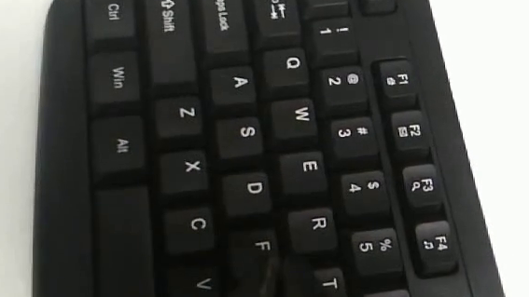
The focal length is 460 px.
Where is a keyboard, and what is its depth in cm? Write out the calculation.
Pixel: (270, 117)
Edges: (35, 203), (479, 203)
Span in pixels = 479 - 35 = 444 px
Actual span ≈ 14.2 cm
Depth = focal length · actual span / span in pixels = 460 · 14.2 / 444 = 14.7 cm
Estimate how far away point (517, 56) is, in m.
0.186
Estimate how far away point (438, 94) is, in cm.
16.1
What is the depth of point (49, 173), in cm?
14.8
